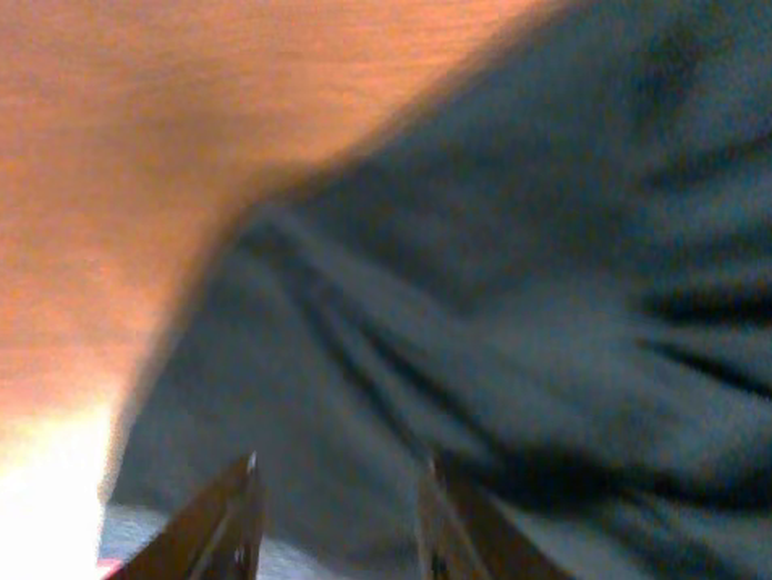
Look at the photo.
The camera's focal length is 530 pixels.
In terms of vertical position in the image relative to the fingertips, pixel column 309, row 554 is further down.
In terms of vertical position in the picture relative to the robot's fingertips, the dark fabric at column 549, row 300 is further up.
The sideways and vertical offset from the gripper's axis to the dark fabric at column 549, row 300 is 0.096 m right and 0.033 m down.
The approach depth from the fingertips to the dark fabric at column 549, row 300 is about 0.145 m.
